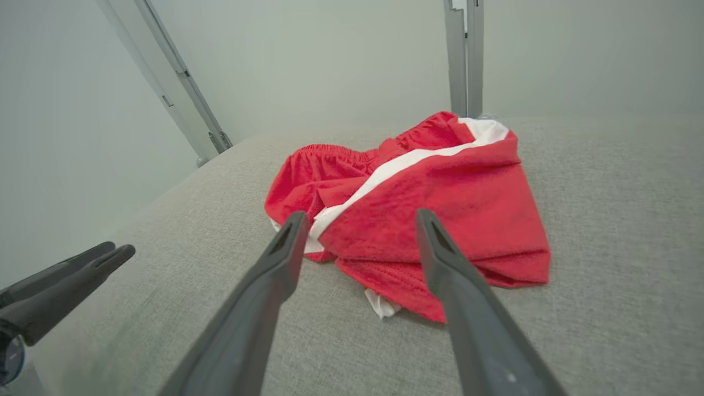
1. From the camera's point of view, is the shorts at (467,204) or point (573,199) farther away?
Point (573,199).
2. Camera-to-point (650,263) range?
153 mm.
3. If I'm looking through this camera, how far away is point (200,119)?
1107 mm.
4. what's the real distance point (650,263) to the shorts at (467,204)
113 mm.
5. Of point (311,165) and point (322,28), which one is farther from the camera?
Point (322,28).
